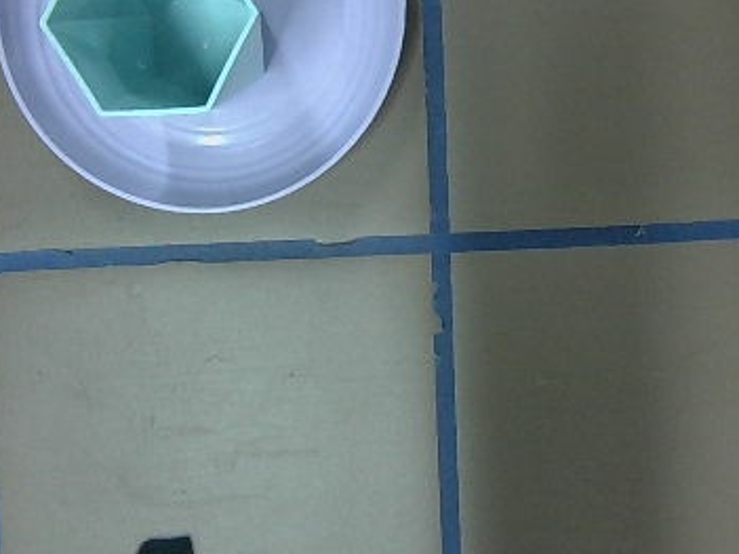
- distance camera point 20,378
- Roughly 525 millimetres from the viewpoint.
- Report the depth value at point 209,405.
- 521 millimetres, roughly.
- Out of point 114,64 and point 51,508, which is closer in?
- Looks like point 114,64.
- Estimate how far from the lens point 146,255 is.
- Its depth is about 512 millimetres.
- what's the real distance point 20,378 to point 449,133
- My estimate is 258 millimetres.
- From where this photo was taken, how far away is point 687,354?
- 505 millimetres, roughly.
- Compute the depth of point 449,133 in camera coordinates.
- Its depth is about 496 millimetres.
